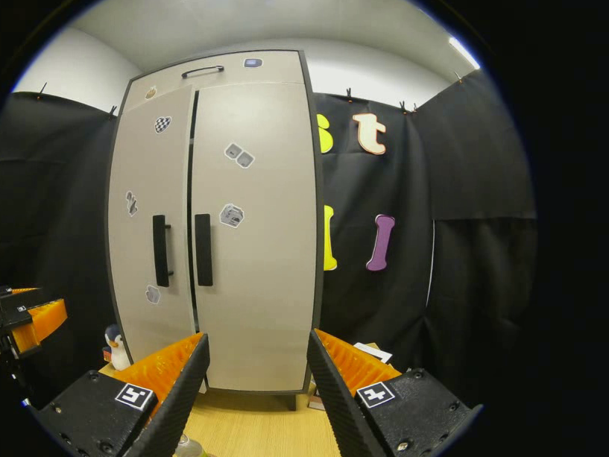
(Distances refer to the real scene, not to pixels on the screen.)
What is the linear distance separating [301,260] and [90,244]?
0.98m

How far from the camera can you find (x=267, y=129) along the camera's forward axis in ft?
1.37

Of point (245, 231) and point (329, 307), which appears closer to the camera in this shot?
point (245, 231)

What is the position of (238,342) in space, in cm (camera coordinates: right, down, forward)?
(-12.8, 26.6, 39.6)

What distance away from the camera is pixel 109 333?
440 mm

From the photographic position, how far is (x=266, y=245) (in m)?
0.41

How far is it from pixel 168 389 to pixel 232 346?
399 millimetres

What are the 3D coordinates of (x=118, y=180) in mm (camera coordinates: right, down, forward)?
(-424, -153, 384)

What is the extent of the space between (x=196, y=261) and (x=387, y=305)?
101.5 centimetres

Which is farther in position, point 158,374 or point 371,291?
point 371,291

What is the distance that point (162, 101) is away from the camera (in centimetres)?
38.9

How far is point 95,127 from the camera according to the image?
0.63 m

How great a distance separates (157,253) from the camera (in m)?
0.37

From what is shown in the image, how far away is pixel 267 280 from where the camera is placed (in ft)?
1.34

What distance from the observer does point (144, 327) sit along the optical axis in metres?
0.37

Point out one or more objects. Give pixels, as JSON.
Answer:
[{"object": "green-labelled bottle", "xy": [194, 455]}]

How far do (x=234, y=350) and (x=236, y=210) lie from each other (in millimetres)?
331

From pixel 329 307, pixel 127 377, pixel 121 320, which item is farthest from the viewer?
pixel 329 307
